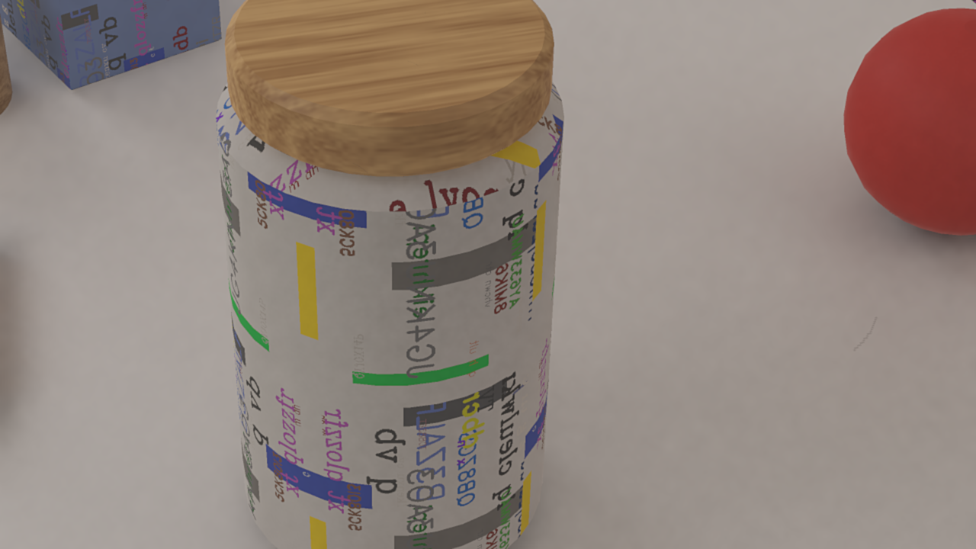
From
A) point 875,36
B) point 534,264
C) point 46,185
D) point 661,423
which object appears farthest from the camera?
point 875,36

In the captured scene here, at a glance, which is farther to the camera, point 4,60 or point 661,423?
point 4,60

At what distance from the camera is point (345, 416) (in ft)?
1.314

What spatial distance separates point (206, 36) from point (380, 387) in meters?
0.267

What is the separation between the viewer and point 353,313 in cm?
38.2

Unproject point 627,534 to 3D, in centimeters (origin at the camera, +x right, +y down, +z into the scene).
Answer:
(3.4, 6.4, 45.5)

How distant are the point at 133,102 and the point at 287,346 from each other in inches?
9.07

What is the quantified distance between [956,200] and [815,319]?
53 millimetres

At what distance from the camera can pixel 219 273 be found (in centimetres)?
53.3

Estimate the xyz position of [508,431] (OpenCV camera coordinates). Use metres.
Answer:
(0.005, 0.036, 0.418)

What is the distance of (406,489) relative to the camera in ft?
1.355

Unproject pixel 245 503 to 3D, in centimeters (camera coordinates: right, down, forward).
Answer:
(-6.0, 5.7, 46.1)

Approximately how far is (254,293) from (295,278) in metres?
0.017

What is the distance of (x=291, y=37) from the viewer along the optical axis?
37.8 centimetres

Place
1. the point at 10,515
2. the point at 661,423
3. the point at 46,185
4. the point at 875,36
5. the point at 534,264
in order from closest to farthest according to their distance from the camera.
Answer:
the point at 534,264 → the point at 10,515 → the point at 661,423 → the point at 46,185 → the point at 875,36

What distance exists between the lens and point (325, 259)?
37.5 centimetres

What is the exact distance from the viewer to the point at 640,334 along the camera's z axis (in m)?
0.516

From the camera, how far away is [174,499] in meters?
0.461

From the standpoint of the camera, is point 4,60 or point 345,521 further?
point 4,60

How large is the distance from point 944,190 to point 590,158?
0.115m

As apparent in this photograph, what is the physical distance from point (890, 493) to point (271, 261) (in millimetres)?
180

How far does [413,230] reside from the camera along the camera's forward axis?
1.210 ft

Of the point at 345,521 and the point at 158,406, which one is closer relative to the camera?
the point at 345,521
